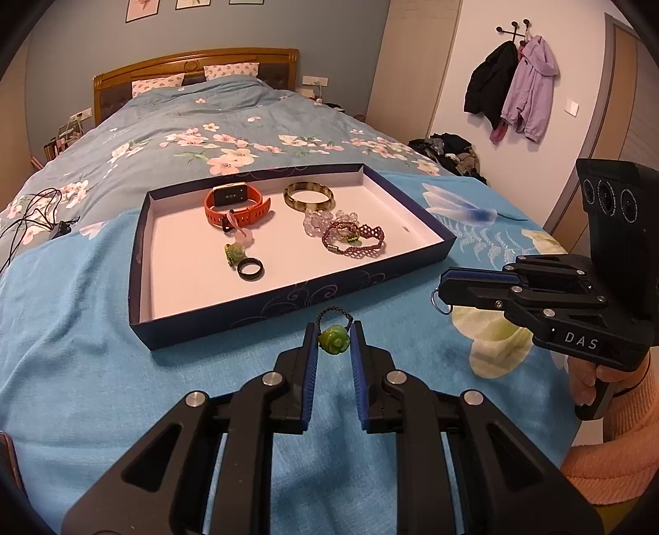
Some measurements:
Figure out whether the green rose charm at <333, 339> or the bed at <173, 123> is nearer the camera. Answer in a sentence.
The green rose charm is closest.

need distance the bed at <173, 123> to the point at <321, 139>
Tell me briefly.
Roughly 556 mm in a straight line.

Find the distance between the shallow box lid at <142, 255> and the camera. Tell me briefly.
Around 172 mm.

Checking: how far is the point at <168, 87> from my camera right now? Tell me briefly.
1198 mm, roughly.

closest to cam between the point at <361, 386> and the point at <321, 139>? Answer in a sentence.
The point at <361, 386> is closest.

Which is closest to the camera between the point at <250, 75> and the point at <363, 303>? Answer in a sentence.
The point at <363, 303> sits closer.

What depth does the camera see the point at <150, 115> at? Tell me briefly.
Around 839 mm.

